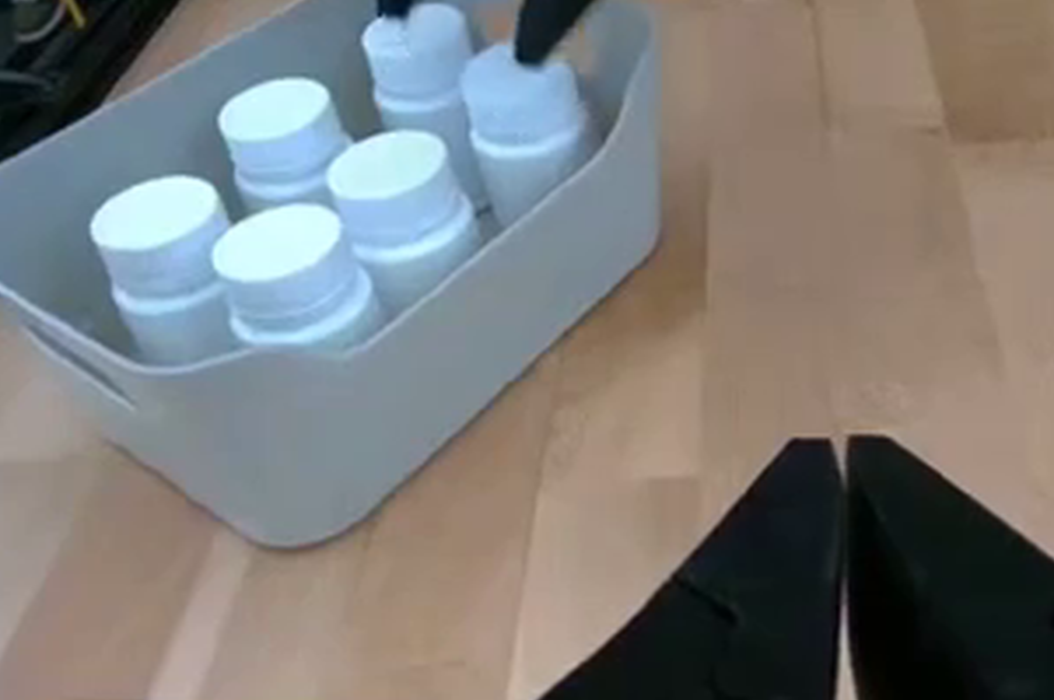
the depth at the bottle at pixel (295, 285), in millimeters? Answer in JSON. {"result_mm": 299}
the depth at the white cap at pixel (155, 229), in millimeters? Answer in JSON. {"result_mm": 318}
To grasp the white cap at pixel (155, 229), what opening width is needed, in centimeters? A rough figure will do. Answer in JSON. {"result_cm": 3}
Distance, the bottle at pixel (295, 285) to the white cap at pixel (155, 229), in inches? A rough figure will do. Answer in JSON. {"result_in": 2}
